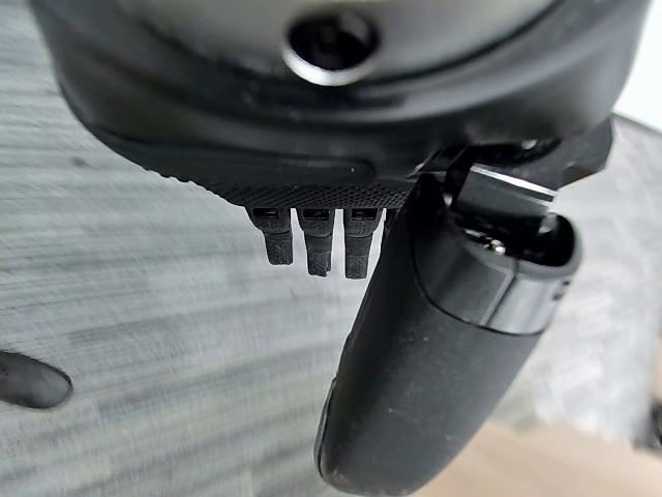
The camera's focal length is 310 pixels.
Depth check: is the spot at column 403, row 356 in front of the spot at column 207, row 254 from the camera's point of view? (Y/N) Answer: Y
Depth check: is the spot at column 35, row 345 in front of the spot at column 199, row 358 from the camera's point of view? (Y/N) Answer: Y
Report the point-to-point distance between the spot at column 199, row 358 and the spot at column 403, row 356. No need to be exact. Reply in plain English. Answer: About 579mm apart.
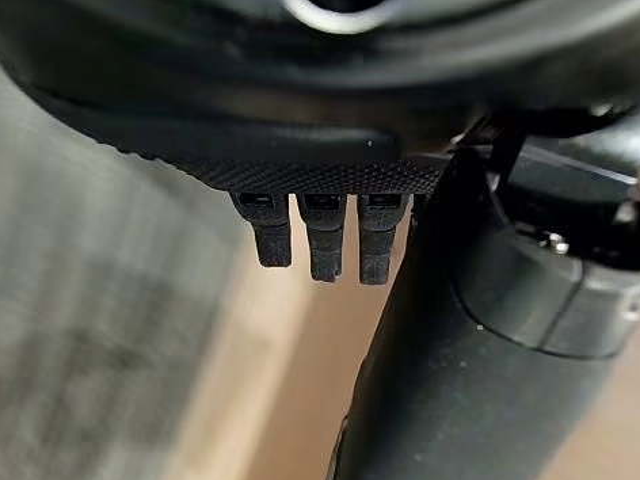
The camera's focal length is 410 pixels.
Depth check: is the spot at column 548, row 53 in front of the spot at column 183, row 227 from the camera's point of view? (Y/N) Answer: Y
Depth check: is the spot at column 450, row 473 in front of the spot at column 323, row 239 from the camera's point of view? (Y/N) Answer: Y
Report the point-to-point distance between the spot at column 323, row 239 and the spot at column 29, row 328. No need to be exact. Reply in plain English. Answer: About 576mm apart.
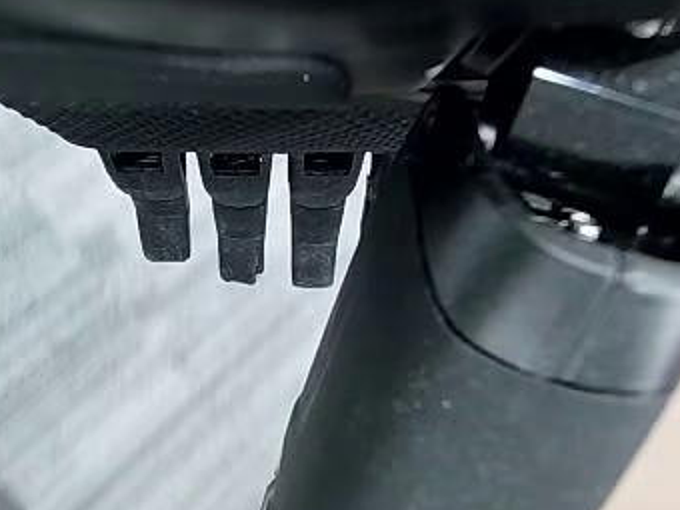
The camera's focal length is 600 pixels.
Depth check: is the spot at column 263, row 415 in front of the spot at column 245, row 127 from the camera's point of view? (Y/N) Answer: N
Depth check: is the spot at column 231, row 135 in front of the spot at column 51, row 427 from the camera's point of view? (Y/N) Answer: Y
Report the point-to-point distance between the spot at column 231, row 135 and the spot at column 263, row 415. No need to be exact. Reply in plain English. Answer: About 575mm apart.
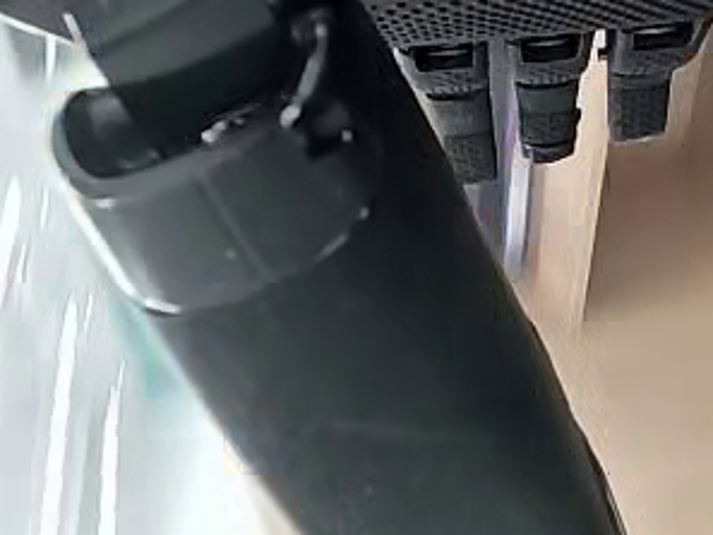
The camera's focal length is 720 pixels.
Depth check: is the spot at column 550, row 430 in front of the spot at column 594, row 313 from the camera's point of view? (Y/N) Answer: Y
Report the point-to-point distance between the spot at column 594, row 313 and the spot at column 282, row 430. No need to be exact. Reply in plain English. Answer: About 794mm apart.
